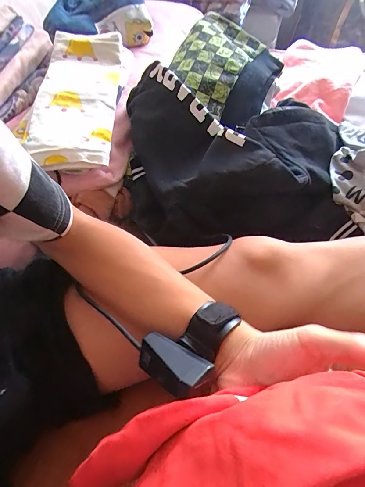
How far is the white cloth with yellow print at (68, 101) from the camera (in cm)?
53.4
